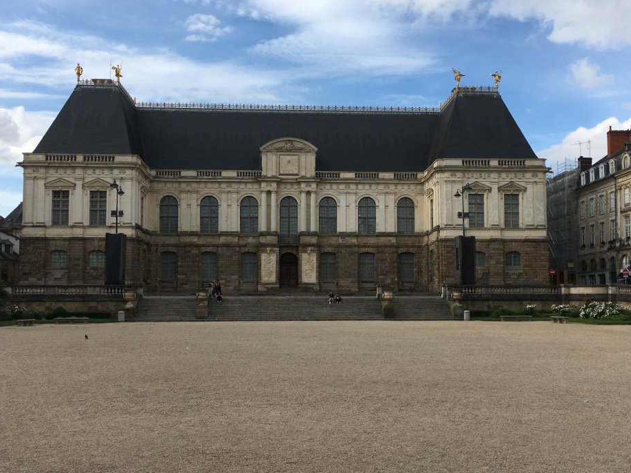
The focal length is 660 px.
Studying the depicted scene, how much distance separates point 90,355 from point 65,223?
3159cm

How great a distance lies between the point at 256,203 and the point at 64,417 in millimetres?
41298

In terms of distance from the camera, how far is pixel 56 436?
8.26 m

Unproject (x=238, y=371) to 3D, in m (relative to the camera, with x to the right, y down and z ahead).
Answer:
(-1.60, 2.81, 13.79)

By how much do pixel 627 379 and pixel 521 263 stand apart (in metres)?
35.5

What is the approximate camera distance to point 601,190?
55.4 m

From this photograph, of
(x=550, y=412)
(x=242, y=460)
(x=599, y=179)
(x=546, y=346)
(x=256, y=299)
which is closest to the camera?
(x=242, y=460)

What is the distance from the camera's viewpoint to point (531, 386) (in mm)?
11814

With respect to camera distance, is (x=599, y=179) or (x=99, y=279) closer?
(x=99, y=279)

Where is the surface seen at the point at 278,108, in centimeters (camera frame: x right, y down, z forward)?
(-307, -1046, 5493)

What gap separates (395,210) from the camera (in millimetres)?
50755

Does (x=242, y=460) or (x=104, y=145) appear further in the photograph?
(x=104, y=145)

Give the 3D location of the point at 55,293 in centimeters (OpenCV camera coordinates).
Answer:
(-1413, 312, 3613)

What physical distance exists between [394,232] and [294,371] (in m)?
37.2

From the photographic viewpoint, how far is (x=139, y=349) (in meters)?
18.4

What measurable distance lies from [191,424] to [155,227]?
139 ft

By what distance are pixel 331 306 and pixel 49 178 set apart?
22.4 m

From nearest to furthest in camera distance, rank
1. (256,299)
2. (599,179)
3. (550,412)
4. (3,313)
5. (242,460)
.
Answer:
(242,460)
(550,412)
(3,313)
(256,299)
(599,179)

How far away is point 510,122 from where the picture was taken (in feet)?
164

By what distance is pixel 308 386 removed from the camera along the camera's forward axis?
468 inches

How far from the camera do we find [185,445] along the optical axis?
7846 millimetres

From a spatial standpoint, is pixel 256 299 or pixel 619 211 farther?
pixel 619 211

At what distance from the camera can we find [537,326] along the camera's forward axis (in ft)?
93.0
